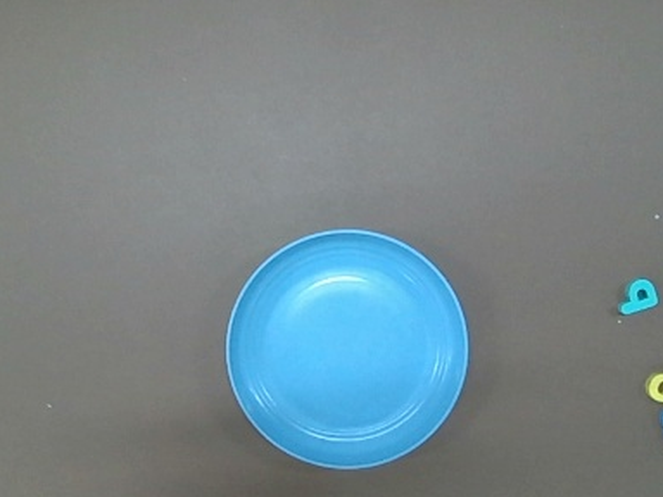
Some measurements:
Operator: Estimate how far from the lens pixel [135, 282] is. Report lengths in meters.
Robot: 0.562 m
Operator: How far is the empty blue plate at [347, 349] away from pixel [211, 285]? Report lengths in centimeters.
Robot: 12.8 cm
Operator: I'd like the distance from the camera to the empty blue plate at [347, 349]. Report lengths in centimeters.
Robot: 56.2 cm
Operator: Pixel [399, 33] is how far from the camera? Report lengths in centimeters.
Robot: 57.1 cm
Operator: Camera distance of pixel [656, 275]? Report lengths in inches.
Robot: 22.8 in
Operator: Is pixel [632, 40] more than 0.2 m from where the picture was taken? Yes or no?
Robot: yes
